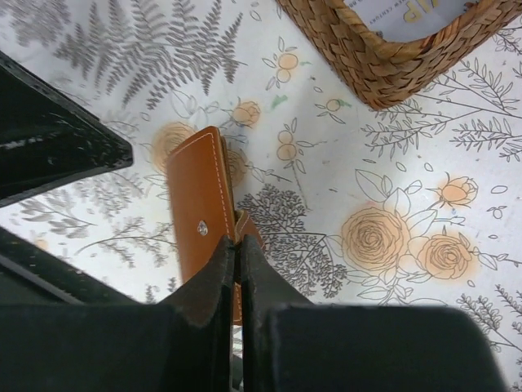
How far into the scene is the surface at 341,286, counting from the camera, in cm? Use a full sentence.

The range from the camera to the surface at 341,286 is 22.4 centimeters.

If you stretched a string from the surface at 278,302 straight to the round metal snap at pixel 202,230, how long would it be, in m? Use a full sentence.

The actual distance between the surface at 278,302 and the round metal snap at pixel 202,230 is close to 0.121 meters.

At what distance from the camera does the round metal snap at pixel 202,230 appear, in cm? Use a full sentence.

From the viewpoint of this photo, the round metal snap at pixel 202,230 is 19.4 centimeters away.

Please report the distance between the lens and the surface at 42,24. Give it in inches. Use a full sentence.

The estimated depth of the surface at 42,24 from the camera is 11.0 inches.

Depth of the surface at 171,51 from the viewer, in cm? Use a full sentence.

From where the picture was taken, the surface at 171,51 is about 25.5 centimeters away.

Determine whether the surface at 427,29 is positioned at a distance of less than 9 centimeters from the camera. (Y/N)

N

